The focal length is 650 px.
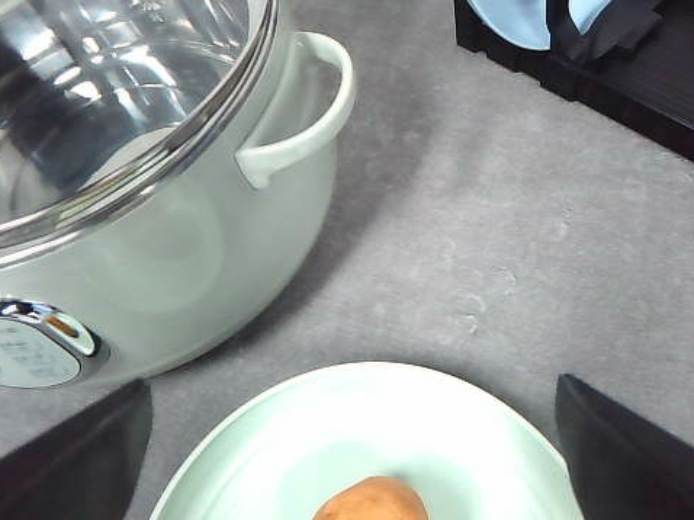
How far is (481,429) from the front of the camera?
29.8 cm

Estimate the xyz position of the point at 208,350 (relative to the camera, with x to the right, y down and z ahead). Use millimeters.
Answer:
(-70, 46, 334)

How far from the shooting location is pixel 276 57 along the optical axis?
0.910 feet

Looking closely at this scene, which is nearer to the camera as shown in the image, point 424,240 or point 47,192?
point 424,240

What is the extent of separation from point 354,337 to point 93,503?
0.819 feet

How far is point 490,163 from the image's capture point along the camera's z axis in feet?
1.269

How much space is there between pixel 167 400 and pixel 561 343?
0.205m

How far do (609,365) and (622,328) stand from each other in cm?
2.1

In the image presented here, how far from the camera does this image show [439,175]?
0.390 metres

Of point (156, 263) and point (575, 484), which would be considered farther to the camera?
point (156, 263)

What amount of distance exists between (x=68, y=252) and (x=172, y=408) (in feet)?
0.430

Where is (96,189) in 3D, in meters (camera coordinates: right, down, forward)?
(-0.091, -0.026, 0.241)

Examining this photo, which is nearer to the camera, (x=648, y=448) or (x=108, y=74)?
(x=648, y=448)

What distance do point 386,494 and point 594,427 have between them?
16.3cm

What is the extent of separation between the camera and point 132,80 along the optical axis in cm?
40.4

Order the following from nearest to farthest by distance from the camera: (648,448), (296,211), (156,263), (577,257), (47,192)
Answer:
(648,448)
(156,263)
(296,211)
(577,257)
(47,192)

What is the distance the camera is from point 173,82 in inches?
15.83

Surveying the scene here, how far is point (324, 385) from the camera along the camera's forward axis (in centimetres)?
31.4

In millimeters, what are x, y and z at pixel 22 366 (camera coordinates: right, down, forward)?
(-140, 46, 288)

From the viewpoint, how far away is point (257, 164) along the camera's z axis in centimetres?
26.8

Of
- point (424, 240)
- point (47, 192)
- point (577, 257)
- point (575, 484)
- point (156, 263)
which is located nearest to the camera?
point (575, 484)

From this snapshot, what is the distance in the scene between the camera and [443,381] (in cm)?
30.0

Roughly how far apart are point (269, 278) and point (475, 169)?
14.5cm
